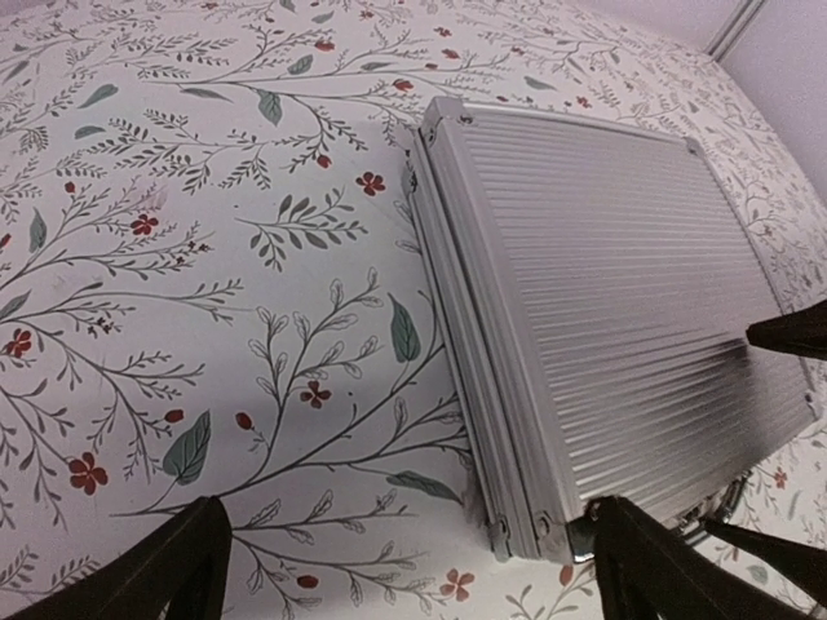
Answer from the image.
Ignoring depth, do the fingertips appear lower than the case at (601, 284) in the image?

yes

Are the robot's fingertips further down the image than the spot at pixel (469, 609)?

no

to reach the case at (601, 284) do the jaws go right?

yes

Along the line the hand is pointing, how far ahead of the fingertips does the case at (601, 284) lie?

3.7 inches

